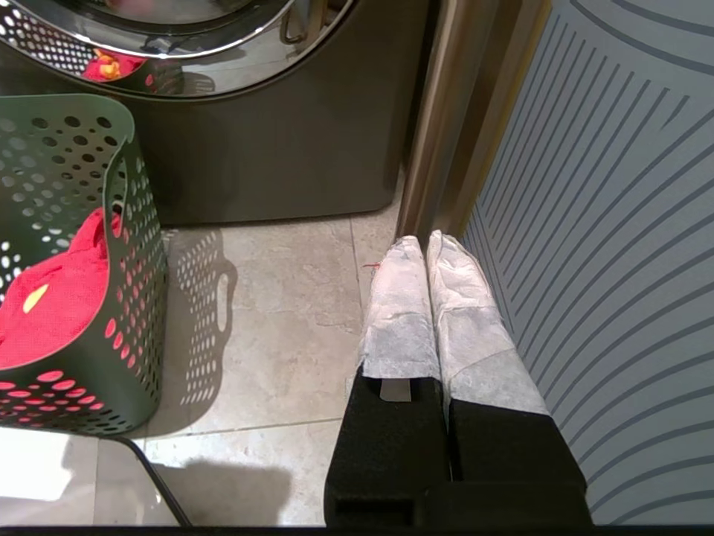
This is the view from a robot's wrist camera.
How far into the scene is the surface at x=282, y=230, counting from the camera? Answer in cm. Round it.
Looks like 92 centimetres.
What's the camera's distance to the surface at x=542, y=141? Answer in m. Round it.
It's about 0.30 metres away.
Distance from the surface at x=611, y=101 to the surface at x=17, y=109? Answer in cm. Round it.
Best guess: 70 centimetres.
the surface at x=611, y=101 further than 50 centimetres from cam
Nope
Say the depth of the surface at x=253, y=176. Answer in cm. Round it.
It's 80 centimetres away.
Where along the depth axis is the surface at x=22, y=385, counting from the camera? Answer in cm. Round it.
47 centimetres.
